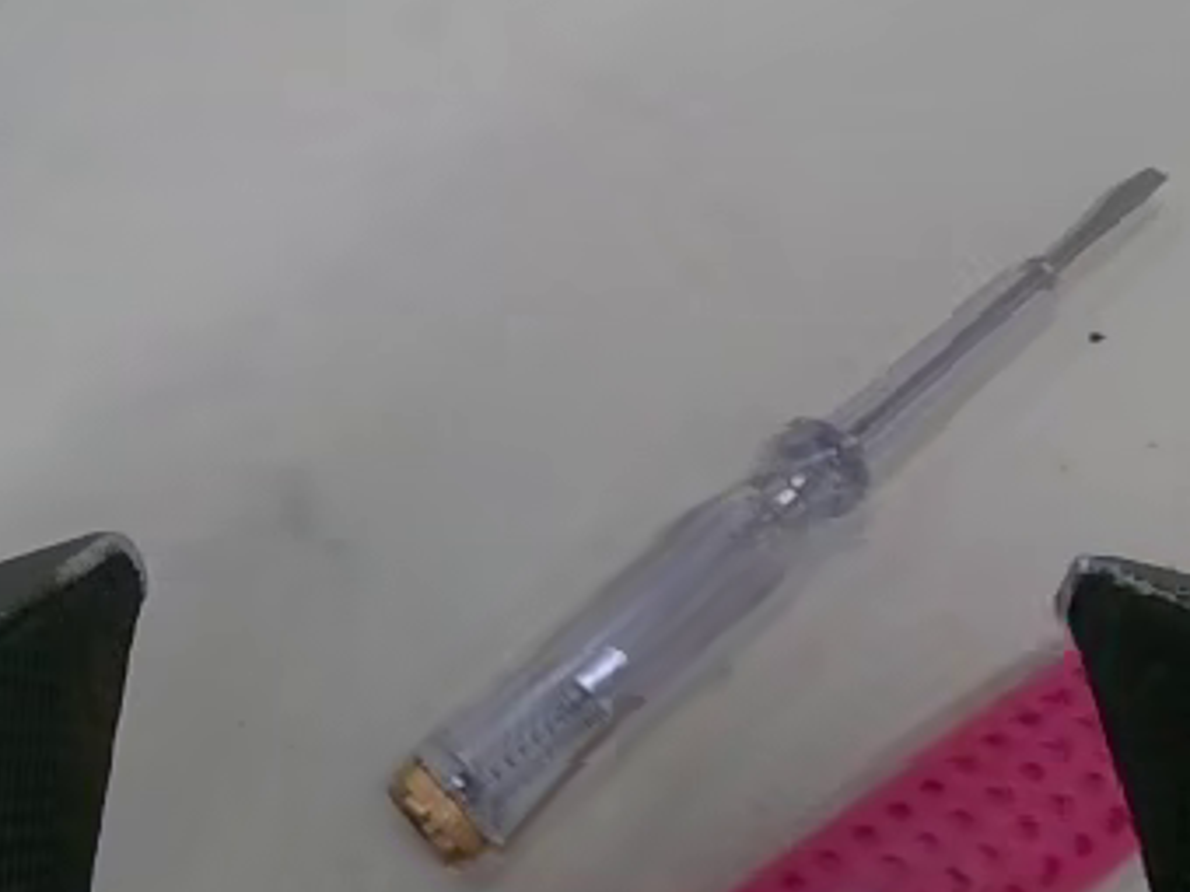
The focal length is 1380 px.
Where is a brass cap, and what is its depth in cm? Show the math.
Location: (439, 816)
Edges: (396, 771), (475, 860)
Span in pixels = √((475 − 396)² + (860 − 771)²) = 119 px
Physical span ≈ 1.3 cm
Distance from the camera = focal length × physical span / span in pixels = 1380 × 1.3 / 119 = 15.1 cm
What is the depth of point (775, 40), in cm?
18.6
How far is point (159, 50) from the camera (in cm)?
18.0
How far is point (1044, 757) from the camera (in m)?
0.150
